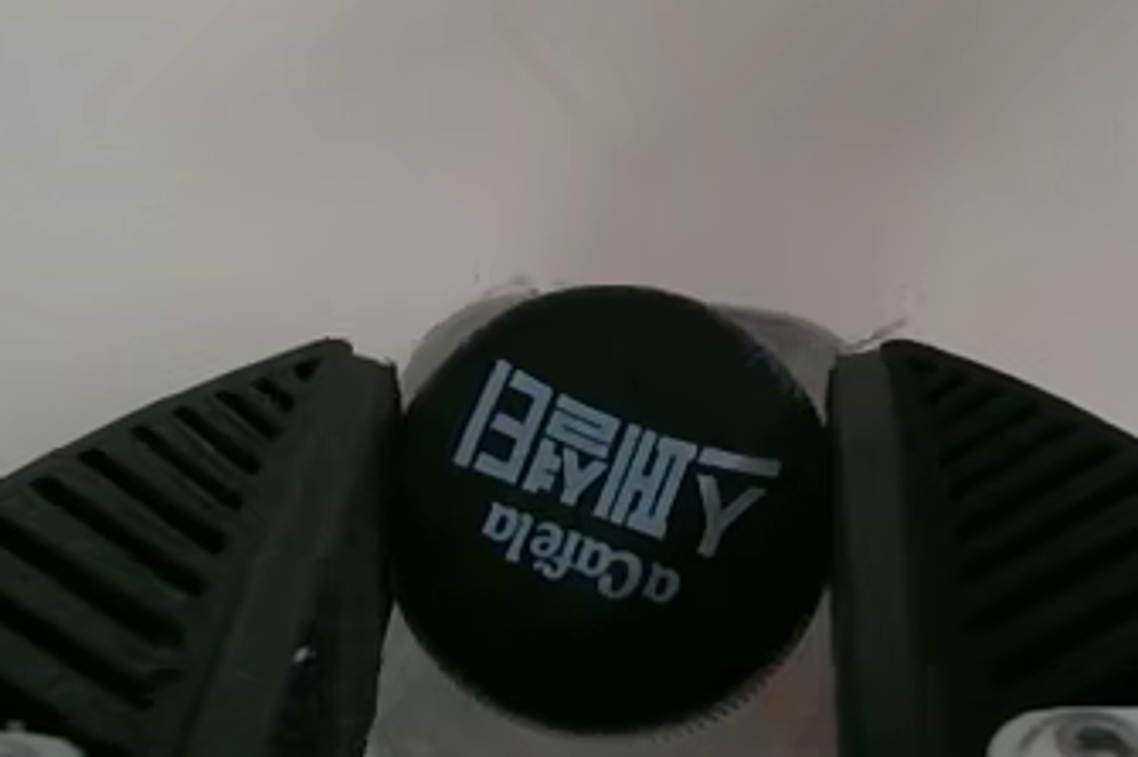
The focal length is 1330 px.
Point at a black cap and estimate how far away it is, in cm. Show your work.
Position in the image: (616, 470)
Endpoints: (611, 290), (611, 731)
Apparent size = 731 - 290 = 441 px
Real size ~ 3.8 cm
Depth = focal length * real size / apparent size = 1330 * 3.8 / 441 = 11.5 cm
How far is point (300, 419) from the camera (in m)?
0.110
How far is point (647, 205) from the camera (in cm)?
30.0
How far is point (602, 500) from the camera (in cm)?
11.2
